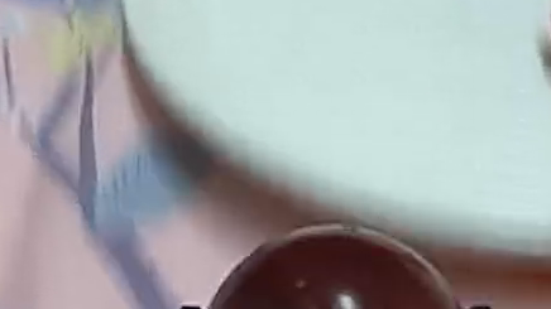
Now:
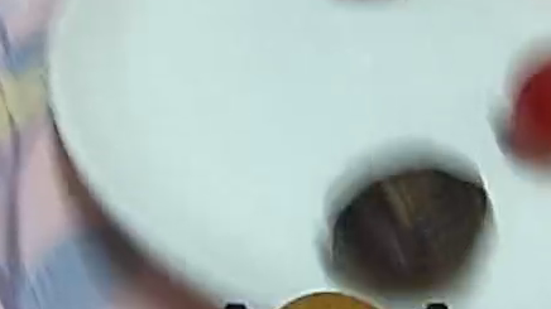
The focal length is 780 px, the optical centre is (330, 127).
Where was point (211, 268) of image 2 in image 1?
[275, 167]
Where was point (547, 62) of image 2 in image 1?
out of view
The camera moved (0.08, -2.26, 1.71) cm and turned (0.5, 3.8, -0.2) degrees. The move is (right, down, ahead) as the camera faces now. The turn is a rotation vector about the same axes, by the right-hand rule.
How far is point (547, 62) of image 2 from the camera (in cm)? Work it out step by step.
Same point in image 1: out of view, so can't triangulate
Depth ≈ 22.1 cm
